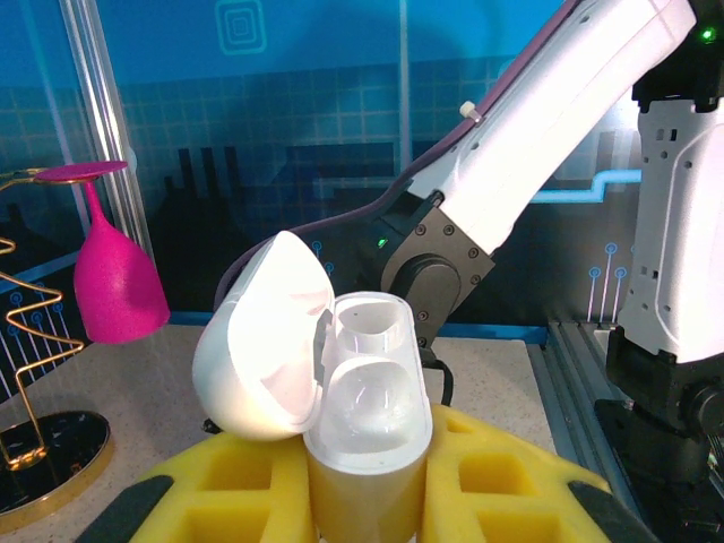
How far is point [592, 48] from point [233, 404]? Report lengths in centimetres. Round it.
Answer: 28 centimetres
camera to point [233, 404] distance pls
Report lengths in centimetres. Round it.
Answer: 6 centimetres
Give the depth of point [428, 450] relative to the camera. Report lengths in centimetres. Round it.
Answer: 7 centimetres
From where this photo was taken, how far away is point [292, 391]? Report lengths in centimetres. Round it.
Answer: 7 centimetres
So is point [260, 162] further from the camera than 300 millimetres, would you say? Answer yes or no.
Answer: yes
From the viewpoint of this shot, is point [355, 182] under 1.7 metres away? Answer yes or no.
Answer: yes
